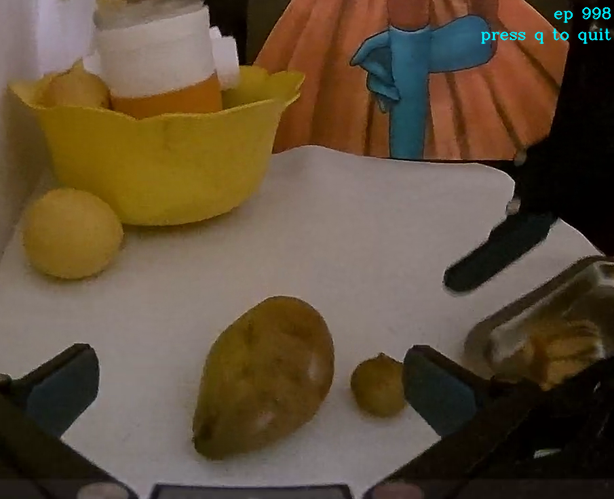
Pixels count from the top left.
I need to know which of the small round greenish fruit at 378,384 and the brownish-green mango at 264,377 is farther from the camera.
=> The small round greenish fruit.
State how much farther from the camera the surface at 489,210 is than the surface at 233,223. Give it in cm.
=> 7.8 centimetres.
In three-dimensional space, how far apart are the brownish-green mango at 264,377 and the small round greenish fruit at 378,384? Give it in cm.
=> 6.0 centimetres.
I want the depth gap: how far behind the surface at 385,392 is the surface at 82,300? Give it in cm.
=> 5.1 centimetres.
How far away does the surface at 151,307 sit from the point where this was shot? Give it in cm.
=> 27.8 centimetres.
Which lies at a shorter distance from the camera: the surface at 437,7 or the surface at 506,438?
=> The surface at 506,438.
